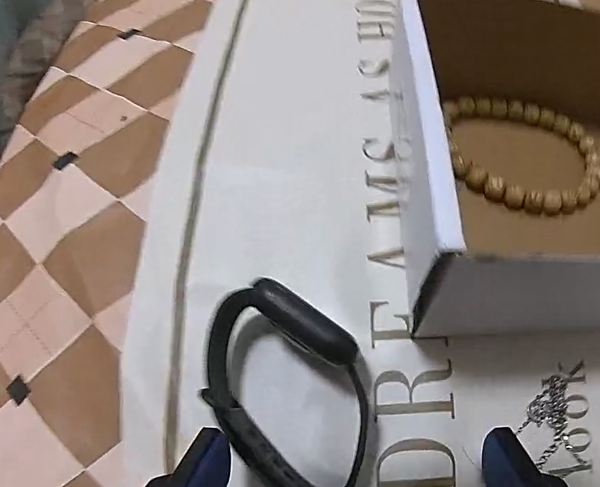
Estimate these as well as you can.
Q: How far is pixel (228, 463) from me, looking through this camera in m? Leave out the unit.
A: 0.11
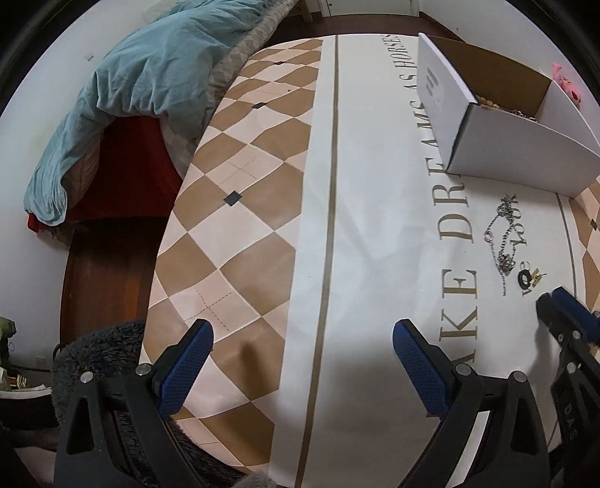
Q: How far is pixel (410, 224) from me, looking through this camera in m? Leave out the unit.
A: 0.14
